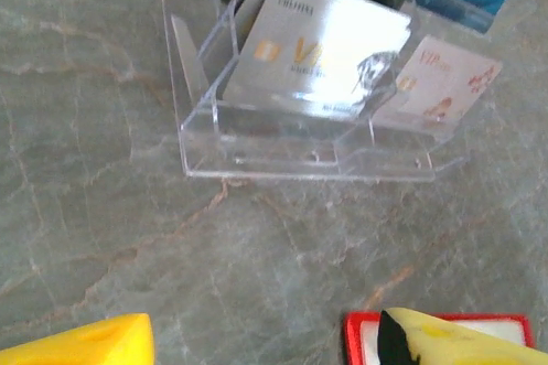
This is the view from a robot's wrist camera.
In image terms, to be aligned with the gripper, the silvery card at (320, 43) must travel to the left.
best vertical move in the frame to get away from the silvery card at (320, 43): down
